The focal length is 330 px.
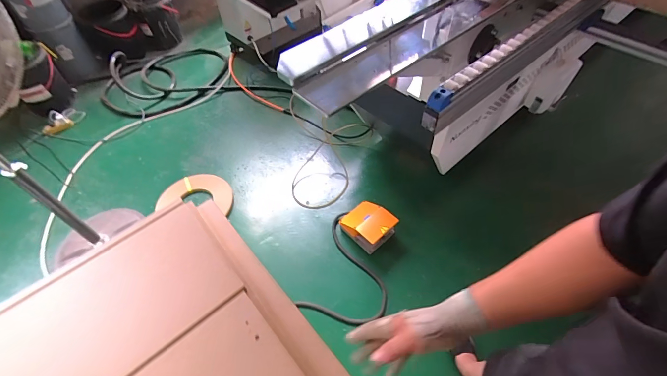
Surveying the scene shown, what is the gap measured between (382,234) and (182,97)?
1.630 metres

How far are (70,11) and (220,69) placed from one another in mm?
946

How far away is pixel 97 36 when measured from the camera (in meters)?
2.270

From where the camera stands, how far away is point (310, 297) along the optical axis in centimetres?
141.2

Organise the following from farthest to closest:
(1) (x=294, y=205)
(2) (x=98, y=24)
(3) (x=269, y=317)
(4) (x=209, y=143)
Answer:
(2) (x=98, y=24) > (4) (x=209, y=143) > (1) (x=294, y=205) > (3) (x=269, y=317)

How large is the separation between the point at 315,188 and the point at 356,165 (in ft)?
0.950

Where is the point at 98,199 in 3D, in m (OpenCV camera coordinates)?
(-1.259, 0.062, 1.791)

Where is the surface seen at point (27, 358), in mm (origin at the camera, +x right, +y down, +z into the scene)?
(-551, 306, 602)

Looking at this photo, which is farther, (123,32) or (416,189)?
(123,32)

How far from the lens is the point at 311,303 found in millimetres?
1402

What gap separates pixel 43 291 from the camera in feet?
2.079

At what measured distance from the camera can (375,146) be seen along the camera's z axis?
1.958 meters

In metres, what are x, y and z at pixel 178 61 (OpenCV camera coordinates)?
(-1.193, -0.968, 2.568)

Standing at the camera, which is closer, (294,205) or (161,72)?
(294,205)

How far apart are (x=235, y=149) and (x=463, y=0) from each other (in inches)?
55.11

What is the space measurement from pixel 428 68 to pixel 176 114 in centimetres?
171.6

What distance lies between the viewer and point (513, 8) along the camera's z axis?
1147mm

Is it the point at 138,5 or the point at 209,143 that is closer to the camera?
the point at 209,143

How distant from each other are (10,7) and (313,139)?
190.9 centimetres

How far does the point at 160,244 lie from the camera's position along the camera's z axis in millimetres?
714

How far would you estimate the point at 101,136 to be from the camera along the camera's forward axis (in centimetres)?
209.8

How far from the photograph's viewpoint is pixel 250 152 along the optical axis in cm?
199.4

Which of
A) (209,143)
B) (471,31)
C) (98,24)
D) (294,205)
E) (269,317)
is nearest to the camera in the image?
(269,317)
